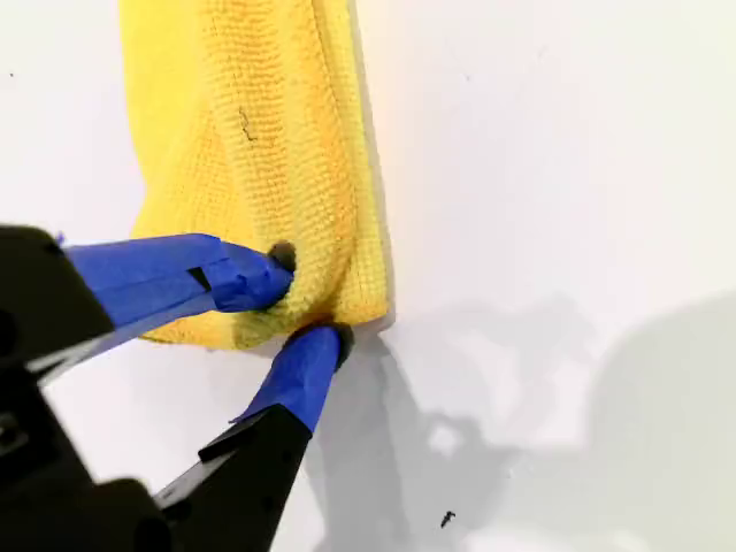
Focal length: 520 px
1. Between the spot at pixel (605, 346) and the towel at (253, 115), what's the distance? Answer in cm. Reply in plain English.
Straight-line distance, the spot at pixel (605, 346) to the towel at (253, 115): 11.0 cm.
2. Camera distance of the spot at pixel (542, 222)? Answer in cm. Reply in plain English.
In camera coordinates, the spot at pixel (542, 222) has a depth of 13.6 cm.
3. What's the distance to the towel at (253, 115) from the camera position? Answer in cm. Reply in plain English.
The range from the camera to the towel at (253, 115) is 14.2 cm.
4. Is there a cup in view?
No, there is no cup in view.
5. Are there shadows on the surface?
Yes, grey shadows fall across the surface.
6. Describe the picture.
A black gripper with blue-wrapped fingertips is at the edge of a folded yellow cloth on a white surface.
